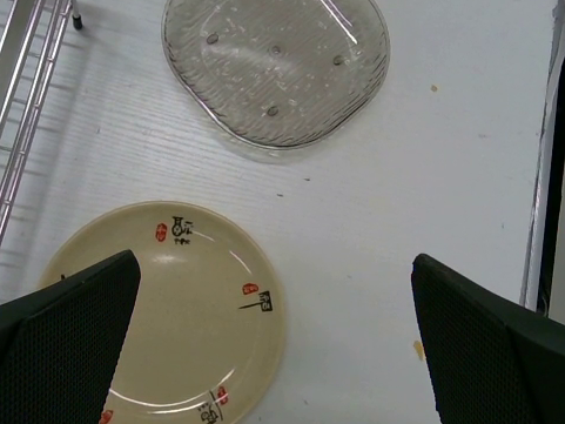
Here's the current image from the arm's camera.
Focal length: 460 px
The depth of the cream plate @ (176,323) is 29.8 cm.
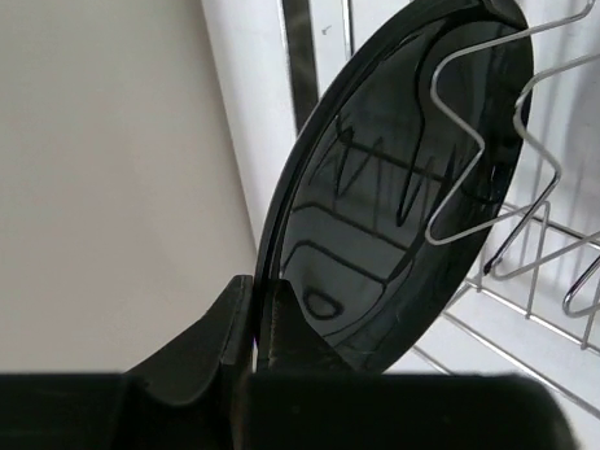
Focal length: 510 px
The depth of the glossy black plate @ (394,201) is 18.5 cm.
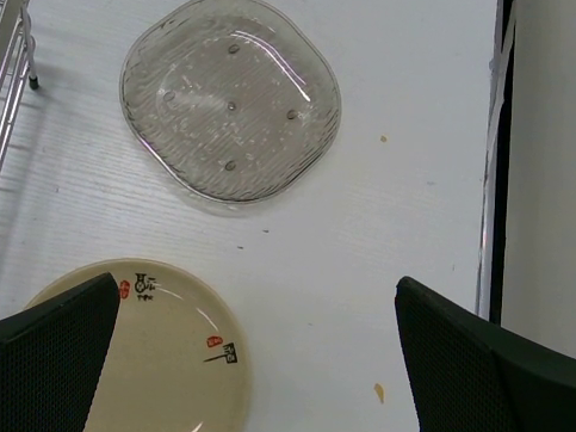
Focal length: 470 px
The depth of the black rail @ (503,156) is 42.2 cm.
